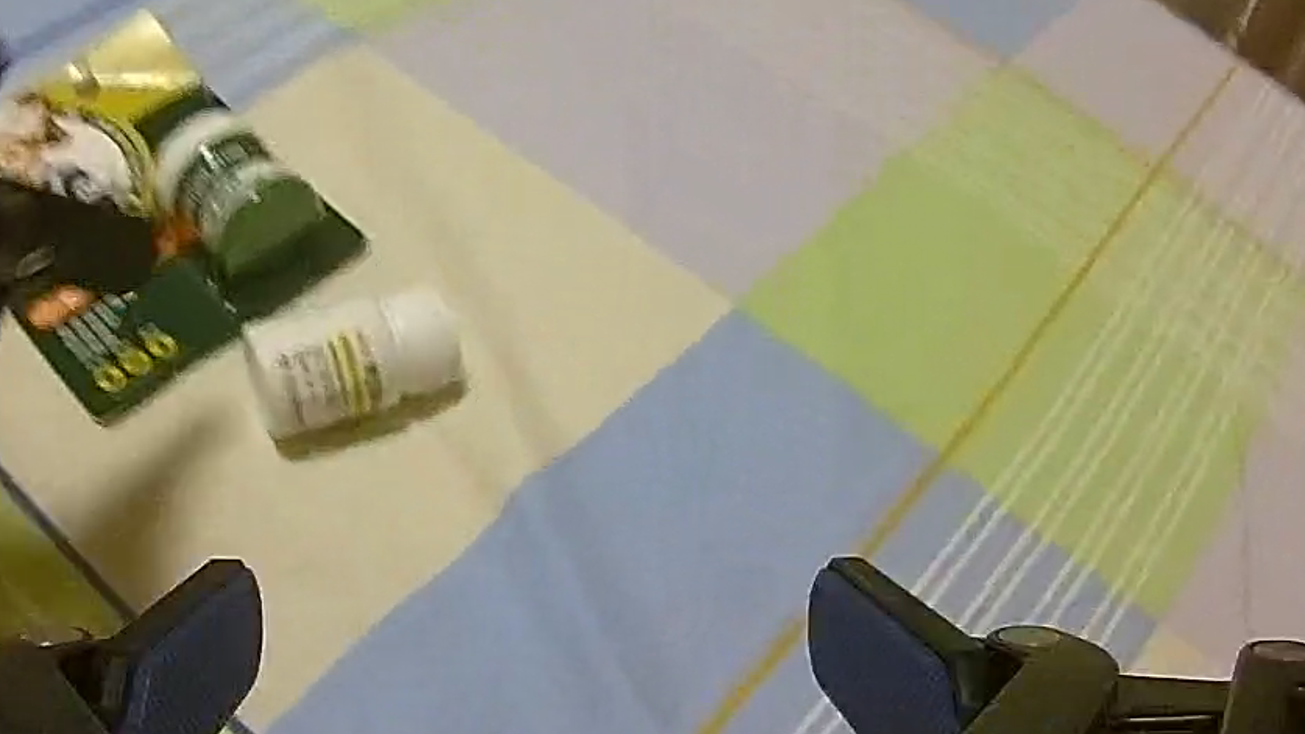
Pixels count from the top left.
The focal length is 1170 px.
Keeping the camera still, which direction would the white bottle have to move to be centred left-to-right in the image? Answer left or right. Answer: right
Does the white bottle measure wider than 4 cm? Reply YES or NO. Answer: NO
